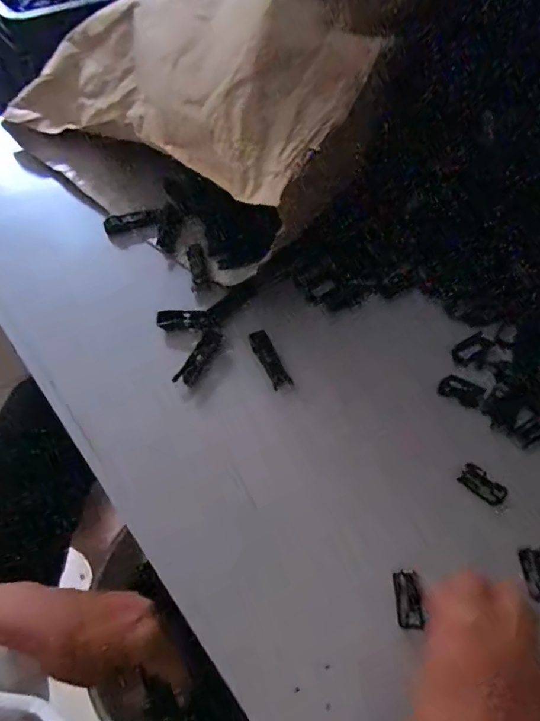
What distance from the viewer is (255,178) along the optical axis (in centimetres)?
38.9

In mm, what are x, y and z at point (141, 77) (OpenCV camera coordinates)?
(-145, -319, 532)

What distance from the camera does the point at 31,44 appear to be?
31.03 inches

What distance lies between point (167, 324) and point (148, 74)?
275mm

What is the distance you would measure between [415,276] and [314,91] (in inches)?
7.78

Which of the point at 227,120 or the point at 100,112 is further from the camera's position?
the point at 100,112

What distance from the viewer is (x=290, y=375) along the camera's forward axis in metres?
0.477

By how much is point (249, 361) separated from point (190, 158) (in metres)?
0.209

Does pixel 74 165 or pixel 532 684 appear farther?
pixel 74 165

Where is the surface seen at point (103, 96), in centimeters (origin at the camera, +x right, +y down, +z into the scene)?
(-20.4, -32.4, 57.9)

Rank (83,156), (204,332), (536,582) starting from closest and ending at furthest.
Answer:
(536,582) < (204,332) < (83,156)

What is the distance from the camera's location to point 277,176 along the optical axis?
0.374 m

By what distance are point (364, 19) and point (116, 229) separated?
0.335m

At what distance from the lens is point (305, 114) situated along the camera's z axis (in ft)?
1.326

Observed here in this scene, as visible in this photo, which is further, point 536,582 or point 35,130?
point 35,130

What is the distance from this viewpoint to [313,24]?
39.8cm

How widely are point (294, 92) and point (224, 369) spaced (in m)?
0.257

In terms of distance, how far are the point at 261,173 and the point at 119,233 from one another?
0.793 ft

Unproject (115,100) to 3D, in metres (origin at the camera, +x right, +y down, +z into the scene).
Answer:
(-0.189, -0.316, 0.573)

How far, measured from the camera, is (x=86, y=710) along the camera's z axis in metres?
0.453

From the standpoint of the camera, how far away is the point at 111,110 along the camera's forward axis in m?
0.565

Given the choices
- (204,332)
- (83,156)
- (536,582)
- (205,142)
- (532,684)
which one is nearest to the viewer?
(532,684)

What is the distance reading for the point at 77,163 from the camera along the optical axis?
579 millimetres
